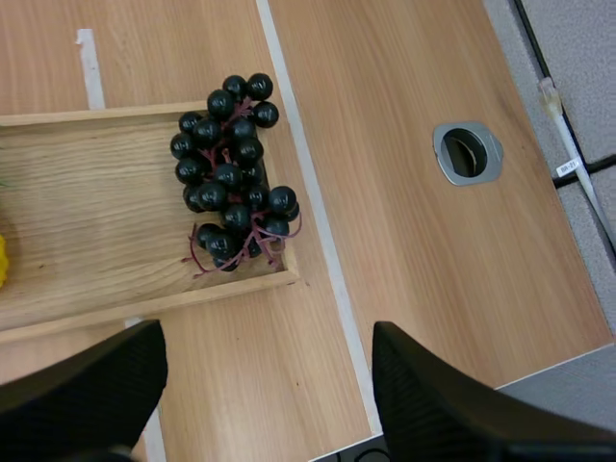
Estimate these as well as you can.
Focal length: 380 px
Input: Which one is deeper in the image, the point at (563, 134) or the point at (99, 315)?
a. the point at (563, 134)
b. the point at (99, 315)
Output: a
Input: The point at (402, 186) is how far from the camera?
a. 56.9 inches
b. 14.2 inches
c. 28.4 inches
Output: b
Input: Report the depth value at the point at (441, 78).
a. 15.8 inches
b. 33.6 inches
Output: a
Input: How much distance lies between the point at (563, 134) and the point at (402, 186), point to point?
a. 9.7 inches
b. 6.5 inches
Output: b
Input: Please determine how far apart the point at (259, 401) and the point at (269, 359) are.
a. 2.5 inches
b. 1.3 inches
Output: b
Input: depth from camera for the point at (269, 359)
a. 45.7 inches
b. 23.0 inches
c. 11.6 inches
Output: c
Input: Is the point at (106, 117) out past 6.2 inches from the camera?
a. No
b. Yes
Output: b
